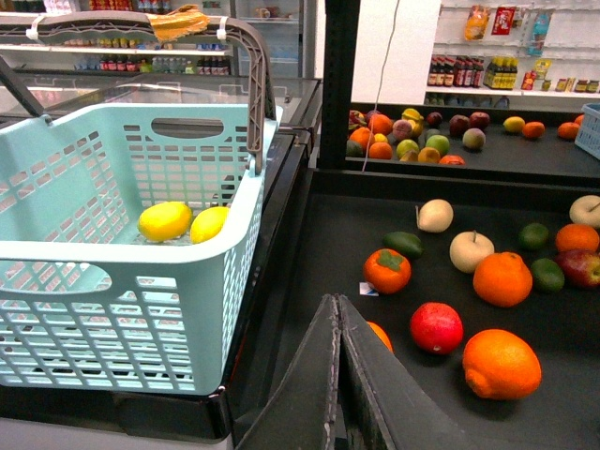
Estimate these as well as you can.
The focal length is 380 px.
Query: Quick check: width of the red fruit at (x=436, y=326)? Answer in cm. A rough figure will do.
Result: 8
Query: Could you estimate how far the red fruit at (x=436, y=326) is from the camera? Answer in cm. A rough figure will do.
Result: 55
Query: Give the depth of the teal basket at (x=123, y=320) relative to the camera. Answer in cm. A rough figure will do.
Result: 27
